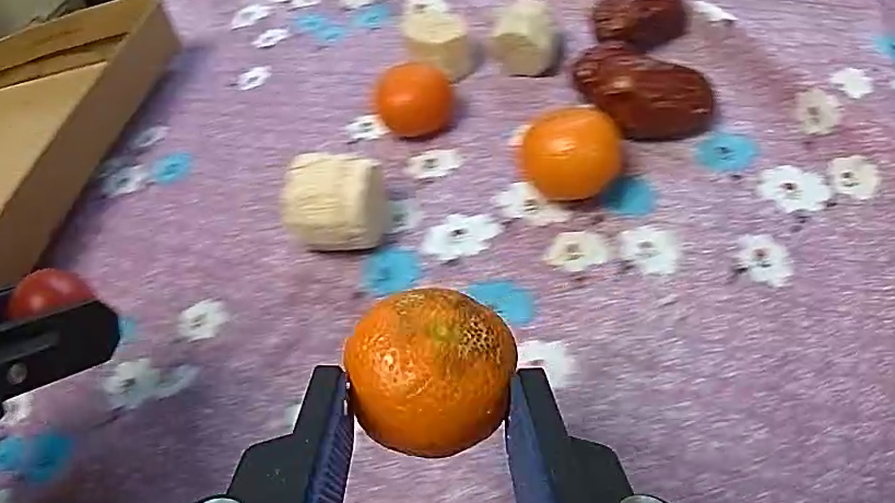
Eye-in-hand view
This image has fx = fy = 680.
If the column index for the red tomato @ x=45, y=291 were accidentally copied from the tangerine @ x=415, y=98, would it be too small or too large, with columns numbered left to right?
Too large.
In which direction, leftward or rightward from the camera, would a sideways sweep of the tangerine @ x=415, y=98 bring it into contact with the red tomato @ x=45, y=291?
Leftward.
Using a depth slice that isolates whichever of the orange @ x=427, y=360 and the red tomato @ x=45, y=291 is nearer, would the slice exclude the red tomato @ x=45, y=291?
Yes.
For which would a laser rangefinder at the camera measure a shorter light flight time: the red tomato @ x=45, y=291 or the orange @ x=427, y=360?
The orange.
